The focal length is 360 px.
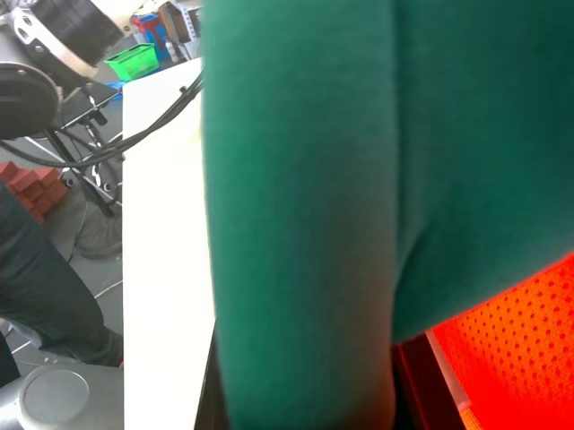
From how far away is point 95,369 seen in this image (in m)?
0.38

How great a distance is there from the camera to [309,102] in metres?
0.05

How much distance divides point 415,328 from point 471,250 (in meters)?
0.02

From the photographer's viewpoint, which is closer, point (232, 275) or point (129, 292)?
point (232, 275)

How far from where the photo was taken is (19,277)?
2.263 ft

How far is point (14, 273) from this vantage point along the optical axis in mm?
680

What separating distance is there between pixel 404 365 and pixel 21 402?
38.0 centimetres

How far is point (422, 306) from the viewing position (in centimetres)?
6.5

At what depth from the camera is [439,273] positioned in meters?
0.06

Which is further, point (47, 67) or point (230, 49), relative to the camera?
point (47, 67)

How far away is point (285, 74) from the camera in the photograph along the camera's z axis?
0.05m

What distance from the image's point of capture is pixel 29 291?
720 millimetres

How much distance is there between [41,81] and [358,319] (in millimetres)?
300

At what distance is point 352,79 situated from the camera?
0.166 feet

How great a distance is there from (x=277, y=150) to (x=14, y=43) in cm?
29.1

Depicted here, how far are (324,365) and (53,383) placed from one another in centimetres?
38.7

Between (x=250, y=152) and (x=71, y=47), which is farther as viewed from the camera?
(x=71, y=47)

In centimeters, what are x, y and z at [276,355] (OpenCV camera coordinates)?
(-0.1, 2.2, 5.6)

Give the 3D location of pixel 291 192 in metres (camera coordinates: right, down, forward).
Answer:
(0.001, -0.003, 0.051)

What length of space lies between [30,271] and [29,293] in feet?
0.16

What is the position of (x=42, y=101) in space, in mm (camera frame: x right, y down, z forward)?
(-182, -86, 266)
